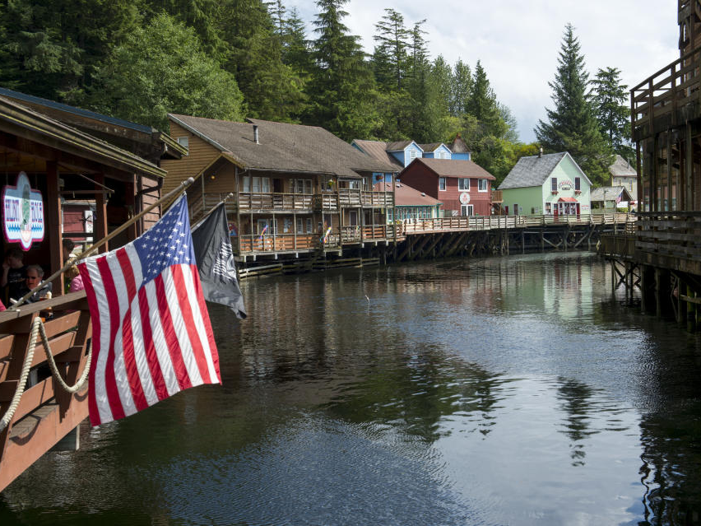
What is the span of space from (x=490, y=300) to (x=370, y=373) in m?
15.7

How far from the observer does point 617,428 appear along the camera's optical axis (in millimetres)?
13173

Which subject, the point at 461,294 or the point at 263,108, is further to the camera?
the point at 263,108

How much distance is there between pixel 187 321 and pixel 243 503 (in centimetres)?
399

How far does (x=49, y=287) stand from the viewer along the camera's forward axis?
425 inches

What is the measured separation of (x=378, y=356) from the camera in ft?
68.1

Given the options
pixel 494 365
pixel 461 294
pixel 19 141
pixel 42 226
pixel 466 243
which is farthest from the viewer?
pixel 466 243

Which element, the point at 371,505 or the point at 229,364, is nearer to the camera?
the point at 371,505

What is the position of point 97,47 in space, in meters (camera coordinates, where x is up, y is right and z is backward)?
(16.67, -19.57, -58.38)

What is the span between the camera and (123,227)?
7.46 m

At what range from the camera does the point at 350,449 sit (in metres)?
12.5

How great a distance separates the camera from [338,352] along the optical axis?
844 inches

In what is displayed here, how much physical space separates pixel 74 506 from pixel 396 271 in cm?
4234

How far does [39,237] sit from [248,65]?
206 ft

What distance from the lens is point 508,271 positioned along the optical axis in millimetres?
50242

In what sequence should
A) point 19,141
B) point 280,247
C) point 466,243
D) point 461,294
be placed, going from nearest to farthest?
point 19,141 → point 461,294 → point 280,247 → point 466,243

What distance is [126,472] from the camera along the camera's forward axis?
11.6 meters

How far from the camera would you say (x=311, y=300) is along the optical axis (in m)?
34.7

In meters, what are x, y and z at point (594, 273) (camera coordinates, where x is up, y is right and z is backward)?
(-0.65, 14.72, -45.23)

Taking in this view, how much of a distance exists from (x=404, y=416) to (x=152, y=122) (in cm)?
4244

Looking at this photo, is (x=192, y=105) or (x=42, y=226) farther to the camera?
(x=192, y=105)

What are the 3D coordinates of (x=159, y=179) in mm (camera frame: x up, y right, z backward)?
(1954, -4497, -17733)

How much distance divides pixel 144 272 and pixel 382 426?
7.54 metres
